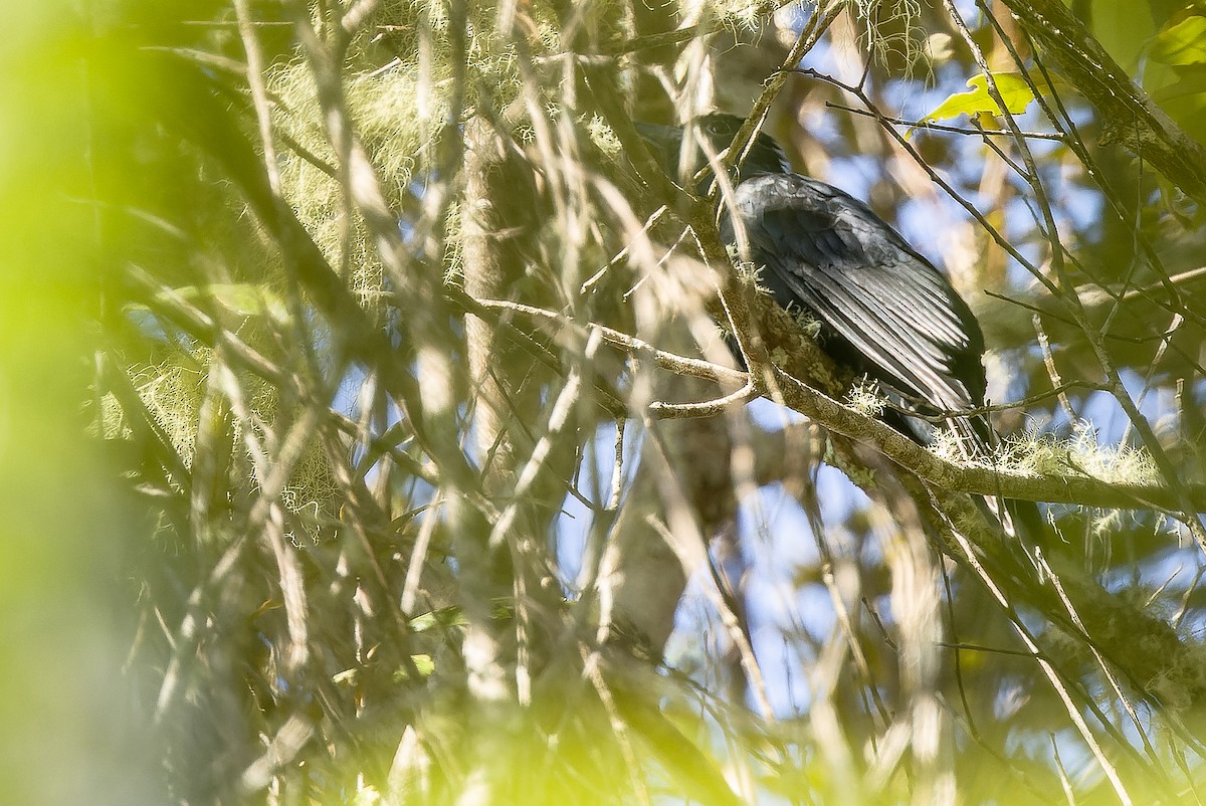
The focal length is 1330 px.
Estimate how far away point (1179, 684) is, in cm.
88.3
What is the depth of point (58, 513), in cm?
46.2
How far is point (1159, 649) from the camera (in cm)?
89.4
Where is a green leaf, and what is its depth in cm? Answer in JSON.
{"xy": [236, 299], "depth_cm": 62.3}
